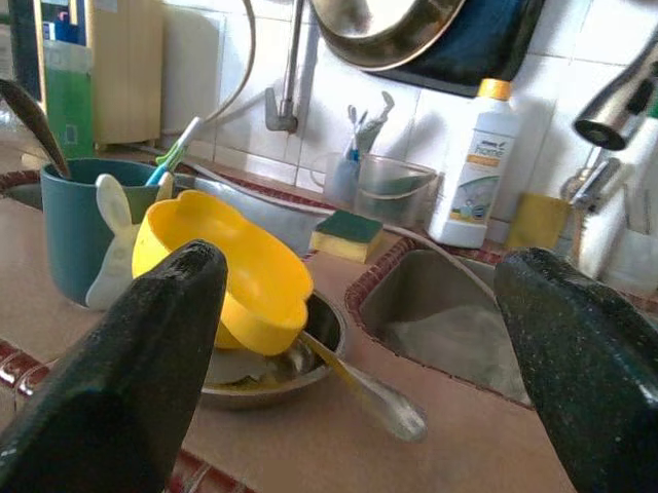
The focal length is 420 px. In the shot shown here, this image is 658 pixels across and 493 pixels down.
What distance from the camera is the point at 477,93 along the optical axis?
2.021 ft

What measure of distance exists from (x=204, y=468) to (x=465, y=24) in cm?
59.9

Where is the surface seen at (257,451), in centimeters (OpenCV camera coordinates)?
(-3.8, 10.9, 21.1)

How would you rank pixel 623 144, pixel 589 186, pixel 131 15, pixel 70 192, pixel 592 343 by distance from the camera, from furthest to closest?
1. pixel 131 15
2. pixel 589 186
3. pixel 623 144
4. pixel 70 192
5. pixel 592 343

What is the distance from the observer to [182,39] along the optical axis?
811 mm

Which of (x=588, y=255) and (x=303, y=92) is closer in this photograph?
(x=588, y=255)

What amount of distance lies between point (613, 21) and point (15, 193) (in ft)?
2.69

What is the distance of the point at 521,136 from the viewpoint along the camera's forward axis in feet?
2.03

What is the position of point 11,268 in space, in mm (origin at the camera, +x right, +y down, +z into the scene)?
(-260, 23, 334)

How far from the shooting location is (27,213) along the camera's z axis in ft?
1.44

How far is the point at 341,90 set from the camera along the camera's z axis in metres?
0.71

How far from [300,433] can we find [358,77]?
0.61 metres

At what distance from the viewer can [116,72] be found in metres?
0.71

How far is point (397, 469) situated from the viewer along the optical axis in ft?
0.71

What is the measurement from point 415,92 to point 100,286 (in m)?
0.56

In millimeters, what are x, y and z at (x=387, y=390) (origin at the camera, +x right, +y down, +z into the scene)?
(28, 74, 203)

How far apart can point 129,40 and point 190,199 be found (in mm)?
600

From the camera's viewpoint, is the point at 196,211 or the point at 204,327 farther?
the point at 196,211

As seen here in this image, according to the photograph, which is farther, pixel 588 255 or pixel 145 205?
pixel 588 255

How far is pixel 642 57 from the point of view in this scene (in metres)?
0.37

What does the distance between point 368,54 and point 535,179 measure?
0.32m

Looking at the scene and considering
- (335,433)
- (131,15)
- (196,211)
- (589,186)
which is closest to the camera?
(335,433)

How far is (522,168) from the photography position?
2.061ft
